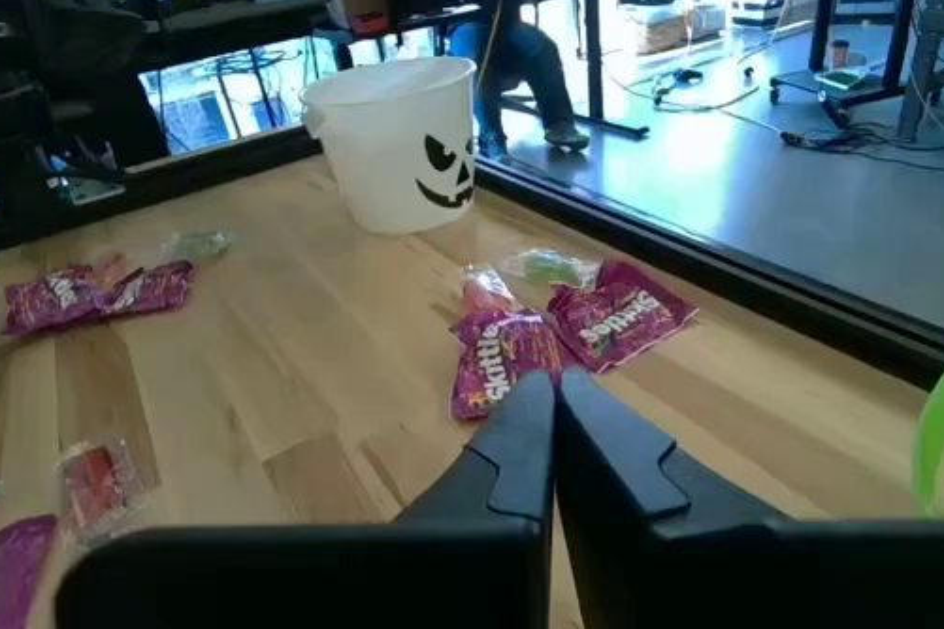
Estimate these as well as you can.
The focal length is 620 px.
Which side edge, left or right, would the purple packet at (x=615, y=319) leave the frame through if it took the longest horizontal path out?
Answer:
left
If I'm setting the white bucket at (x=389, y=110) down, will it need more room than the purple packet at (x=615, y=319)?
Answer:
yes
